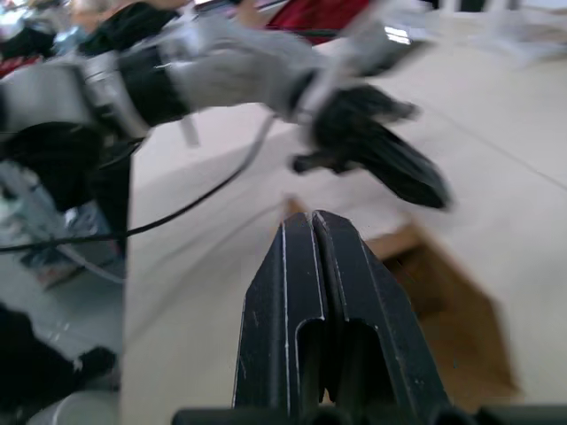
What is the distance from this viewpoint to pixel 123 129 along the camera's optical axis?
25.8 centimetres

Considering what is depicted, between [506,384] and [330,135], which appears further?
[330,135]

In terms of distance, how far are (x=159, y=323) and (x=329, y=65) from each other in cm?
23.2

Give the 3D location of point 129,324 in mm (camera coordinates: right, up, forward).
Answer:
(-122, -89, 269)

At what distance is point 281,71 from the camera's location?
250 millimetres

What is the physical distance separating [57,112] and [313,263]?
235mm

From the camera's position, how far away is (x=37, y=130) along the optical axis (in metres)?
0.23

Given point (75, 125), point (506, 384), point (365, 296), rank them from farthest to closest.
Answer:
point (75, 125)
point (506, 384)
point (365, 296)

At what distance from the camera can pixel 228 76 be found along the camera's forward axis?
25.0 centimetres

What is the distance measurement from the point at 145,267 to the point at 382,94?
0.24m

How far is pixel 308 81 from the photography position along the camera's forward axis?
0.25 metres

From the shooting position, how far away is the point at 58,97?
22.8 centimetres

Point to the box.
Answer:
(443, 310)

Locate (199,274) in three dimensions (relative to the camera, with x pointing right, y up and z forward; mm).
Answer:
(-72, -54, 292)

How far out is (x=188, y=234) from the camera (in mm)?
328

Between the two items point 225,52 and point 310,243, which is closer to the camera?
point 310,243

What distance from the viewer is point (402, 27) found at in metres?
0.22

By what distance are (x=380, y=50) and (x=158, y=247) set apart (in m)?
0.25
